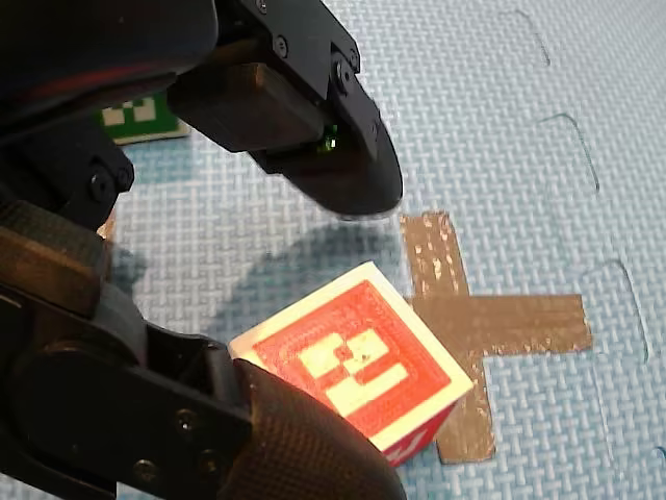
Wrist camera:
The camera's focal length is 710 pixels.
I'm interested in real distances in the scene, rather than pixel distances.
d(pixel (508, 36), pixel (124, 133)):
14.2 centimeters.
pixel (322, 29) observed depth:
13.0 centimeters.
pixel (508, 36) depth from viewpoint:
23.3 centimeters.
